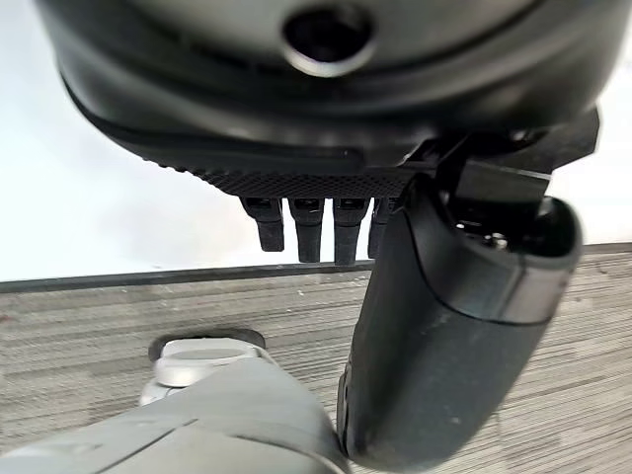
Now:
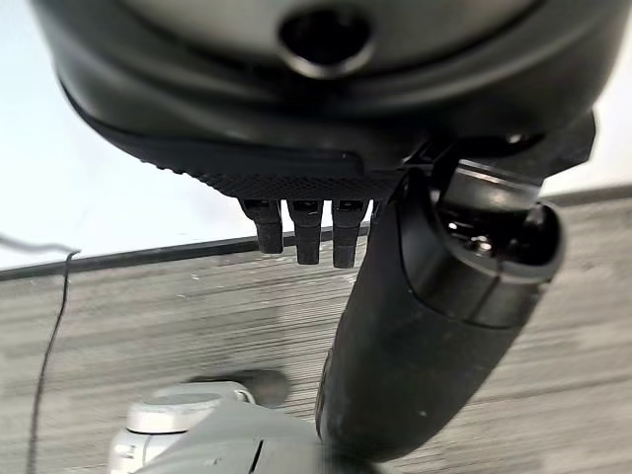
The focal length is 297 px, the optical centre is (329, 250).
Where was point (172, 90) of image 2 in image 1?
on the gripper
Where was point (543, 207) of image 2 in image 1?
on the gripper
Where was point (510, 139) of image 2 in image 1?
on the gripper
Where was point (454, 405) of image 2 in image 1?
on the gripper
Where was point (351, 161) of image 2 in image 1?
on the gripper
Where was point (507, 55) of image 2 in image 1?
on the gripper
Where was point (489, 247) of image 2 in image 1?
on the gripper
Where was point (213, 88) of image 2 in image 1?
on the gripper
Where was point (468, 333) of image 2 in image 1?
on the gripper
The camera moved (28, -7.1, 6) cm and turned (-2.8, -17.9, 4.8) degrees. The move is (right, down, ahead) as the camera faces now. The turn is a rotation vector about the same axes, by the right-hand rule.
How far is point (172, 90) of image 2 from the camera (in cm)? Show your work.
Same point in image 1: it moves with the camera, so can't triangulate
Depth: about 4.0 cm
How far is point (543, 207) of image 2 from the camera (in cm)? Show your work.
Same point in image 1: it moves with the camera, so can't triangulate
Depth: about 4.8 cm
